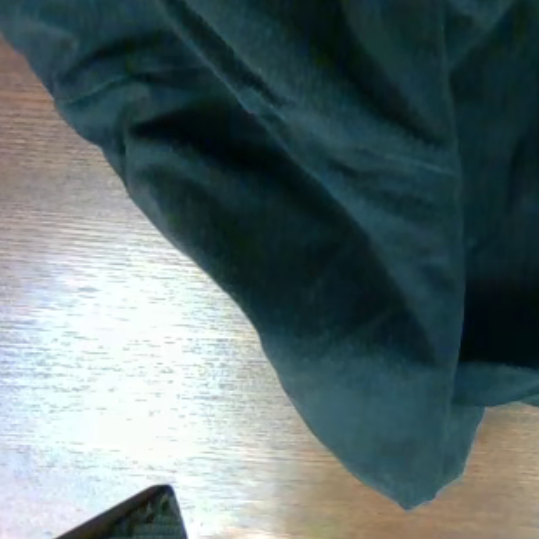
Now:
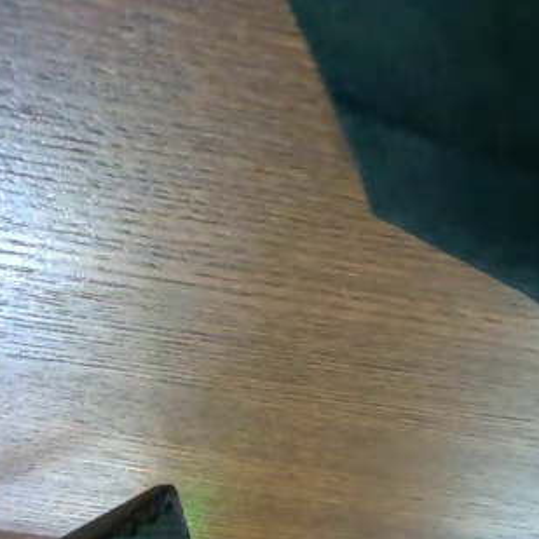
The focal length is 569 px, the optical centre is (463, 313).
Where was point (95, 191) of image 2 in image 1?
[244, 423]
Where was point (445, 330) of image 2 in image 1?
hidden
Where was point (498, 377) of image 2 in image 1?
[454, 490]
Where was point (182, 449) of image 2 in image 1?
[297, 537]
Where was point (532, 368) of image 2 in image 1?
[472, 484]
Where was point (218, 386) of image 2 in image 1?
[310, 504]
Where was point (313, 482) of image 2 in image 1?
out of view
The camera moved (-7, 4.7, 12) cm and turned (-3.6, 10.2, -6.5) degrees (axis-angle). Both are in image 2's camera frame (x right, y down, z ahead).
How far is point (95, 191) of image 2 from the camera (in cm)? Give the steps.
In image 1: (244, 423)
Lens distortion: too large to triangulate
Depth ~ 12.0 cm
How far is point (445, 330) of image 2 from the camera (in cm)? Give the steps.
In image 1: hidden, so can't triangulate
Depth ~ 14.3 cm
